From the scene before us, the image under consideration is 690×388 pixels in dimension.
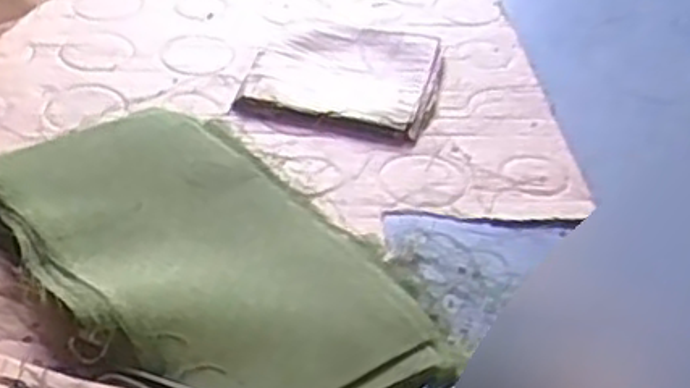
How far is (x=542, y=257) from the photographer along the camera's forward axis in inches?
52.35

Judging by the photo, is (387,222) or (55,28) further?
(55,28)

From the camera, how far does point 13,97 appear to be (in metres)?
1.479

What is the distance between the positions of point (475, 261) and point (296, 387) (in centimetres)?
33.6

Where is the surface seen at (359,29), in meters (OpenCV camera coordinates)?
(0.024, -0.271, 1.710)

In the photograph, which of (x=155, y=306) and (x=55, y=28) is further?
(x=55, y=28)

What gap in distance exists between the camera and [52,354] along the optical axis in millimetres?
1107

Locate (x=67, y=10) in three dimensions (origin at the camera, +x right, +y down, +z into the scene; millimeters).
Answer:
(-468, -310, 1708)

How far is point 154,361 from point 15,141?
1.654ft

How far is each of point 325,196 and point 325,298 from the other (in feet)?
0.784

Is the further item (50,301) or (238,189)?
(238,189)

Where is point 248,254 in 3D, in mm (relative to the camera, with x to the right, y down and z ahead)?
(-116, 73, 1231)

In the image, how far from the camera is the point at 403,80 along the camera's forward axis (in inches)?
62.60

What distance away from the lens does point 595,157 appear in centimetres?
151.8

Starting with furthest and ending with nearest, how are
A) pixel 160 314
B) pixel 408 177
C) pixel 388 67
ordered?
pixel 388 67, pixel 408 177, pixel 160 314

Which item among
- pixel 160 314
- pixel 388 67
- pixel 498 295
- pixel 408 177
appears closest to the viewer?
pixel 160 314

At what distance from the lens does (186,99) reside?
5.035 ft

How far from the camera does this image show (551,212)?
140.3 centimetres

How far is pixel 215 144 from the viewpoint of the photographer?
4.624ft

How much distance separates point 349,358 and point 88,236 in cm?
35.9

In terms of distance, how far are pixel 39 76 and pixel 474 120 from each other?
65.6 cm

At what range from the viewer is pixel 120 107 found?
150.7 centimetres

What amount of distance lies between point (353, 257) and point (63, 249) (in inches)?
13.59
